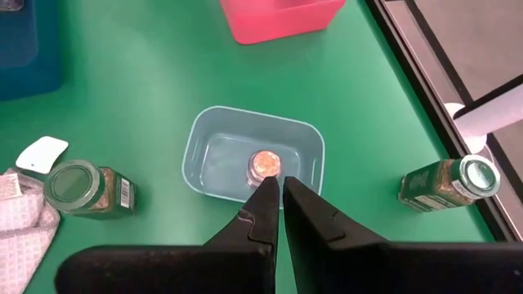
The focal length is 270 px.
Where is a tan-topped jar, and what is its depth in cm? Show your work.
Pixel: (265, 163)
Edge pixels: (248, 168), (281, 168)
Size in pixels = 281 - 248 = 33 px
Physical size ≈ 3.8 cm
Depth = focal length · physical size / size in pixels = 270 · 3.8 / 33 = 31.1 cm
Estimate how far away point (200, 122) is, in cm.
31.6
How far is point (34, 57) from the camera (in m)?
0.310
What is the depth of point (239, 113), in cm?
32.1
